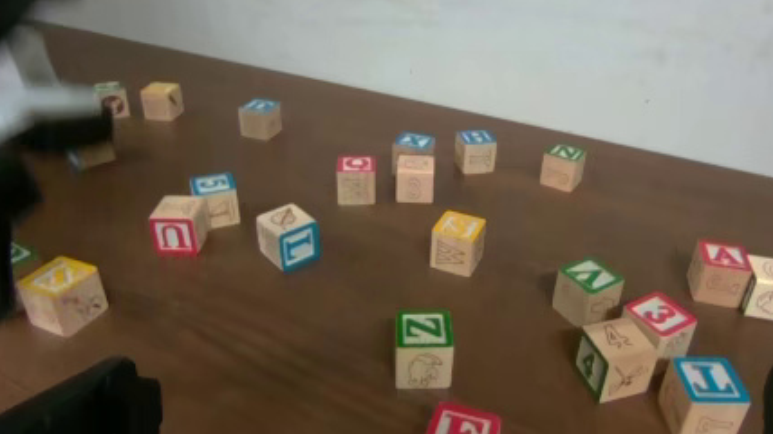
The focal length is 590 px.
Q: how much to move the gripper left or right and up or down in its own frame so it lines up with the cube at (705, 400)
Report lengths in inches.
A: right 5.2 in; down 5.7 in
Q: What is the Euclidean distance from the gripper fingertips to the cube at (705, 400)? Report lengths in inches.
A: approx. 9.5 in
